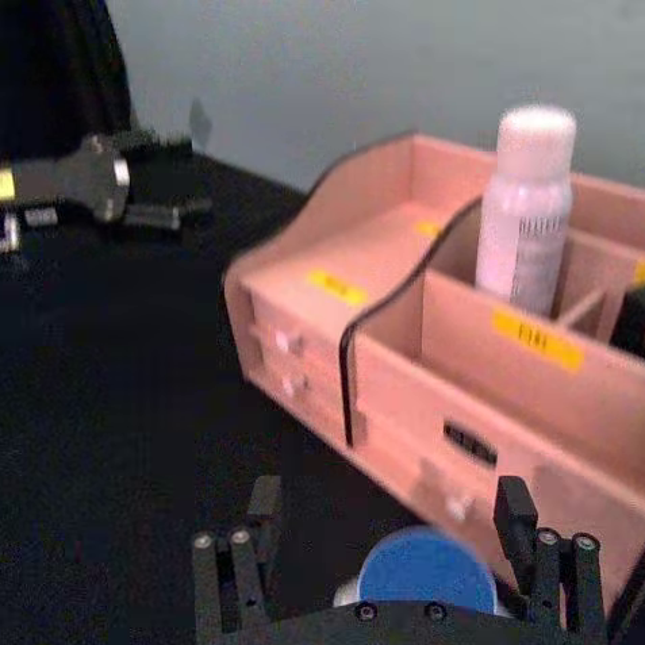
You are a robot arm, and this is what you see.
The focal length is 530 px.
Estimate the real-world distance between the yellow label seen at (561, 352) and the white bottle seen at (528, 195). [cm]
7.7cm
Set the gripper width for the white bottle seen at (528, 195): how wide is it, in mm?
42mm
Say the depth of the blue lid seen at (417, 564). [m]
0.216m
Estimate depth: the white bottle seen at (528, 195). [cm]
25.4cm
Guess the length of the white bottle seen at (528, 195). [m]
0.096m
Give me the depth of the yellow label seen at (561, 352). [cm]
25.6cm
